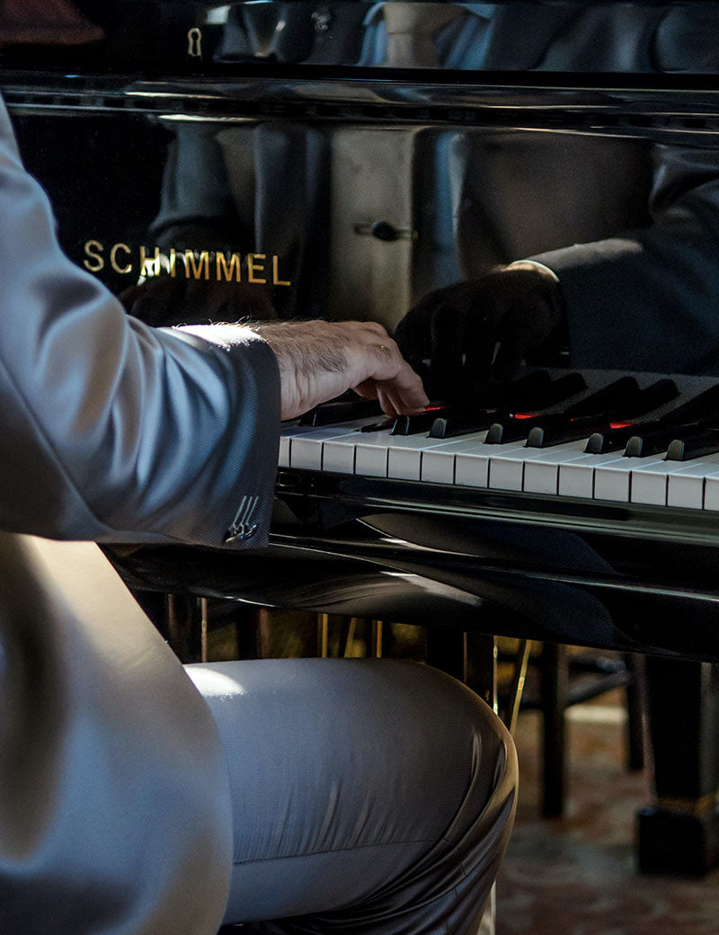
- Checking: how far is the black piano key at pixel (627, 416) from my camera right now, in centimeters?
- The black piano key at pixel (627, 416) sits 115.1 centimeters from the camera.
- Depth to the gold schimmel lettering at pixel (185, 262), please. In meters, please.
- From the viewpoint of this photo, the gold schimmel lettering at pixel (185, 262) is 1.269 meters away.
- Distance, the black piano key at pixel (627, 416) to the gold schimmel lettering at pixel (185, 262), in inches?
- The vector from the black piano key at pixel (627, 416) to the gold schimmel lettering at pixel (185, 262) has a length of 12.4 inches.
